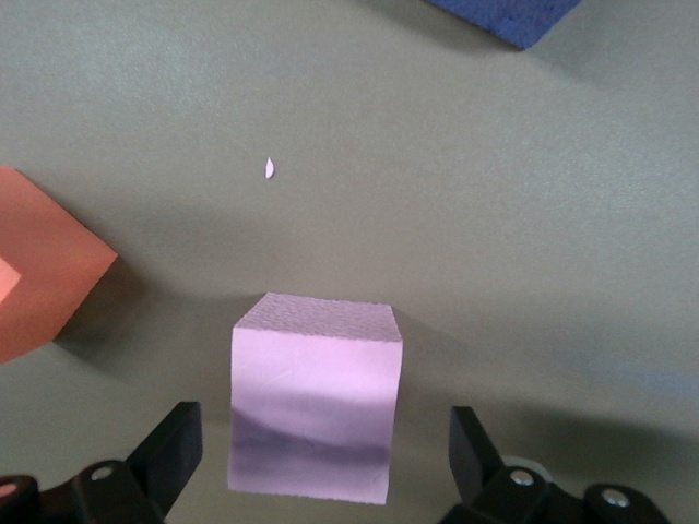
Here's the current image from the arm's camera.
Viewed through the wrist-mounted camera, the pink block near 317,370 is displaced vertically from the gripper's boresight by 0.029 m up.
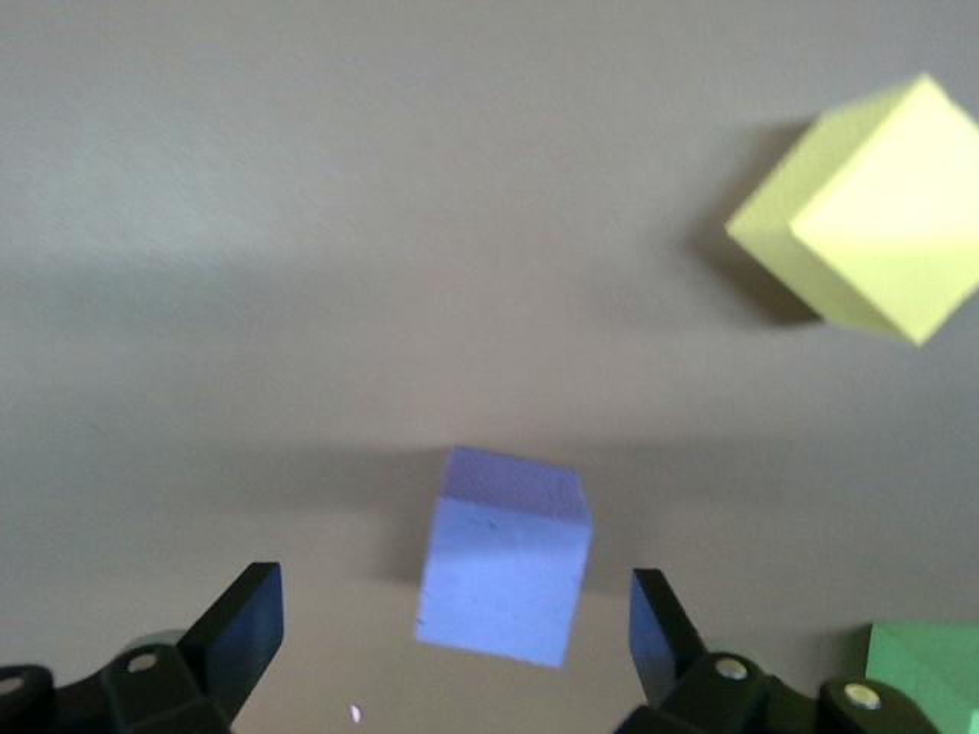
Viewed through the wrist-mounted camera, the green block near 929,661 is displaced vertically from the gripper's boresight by 0.075 m down.
